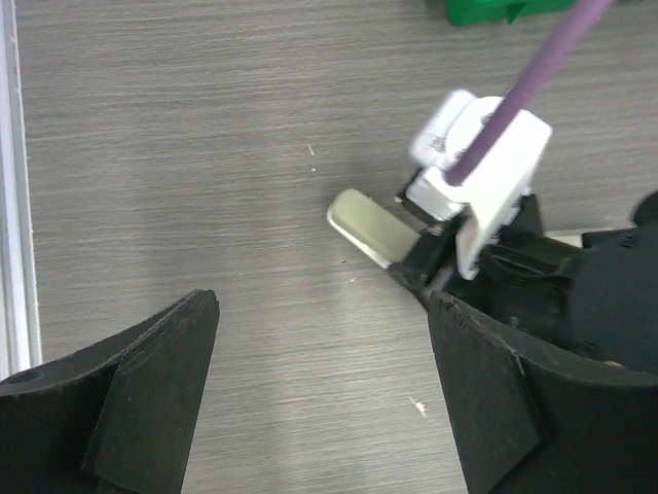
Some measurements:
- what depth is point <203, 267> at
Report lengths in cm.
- About 34.7 cm.
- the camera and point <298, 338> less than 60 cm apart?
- Yes.
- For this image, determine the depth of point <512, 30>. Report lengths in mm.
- Roughly 365 mm.
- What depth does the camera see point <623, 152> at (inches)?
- 14.5 in from the camera.
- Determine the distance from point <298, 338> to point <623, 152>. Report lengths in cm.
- Straight line: 34.1 cm.
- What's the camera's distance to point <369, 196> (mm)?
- 355 mm or so.
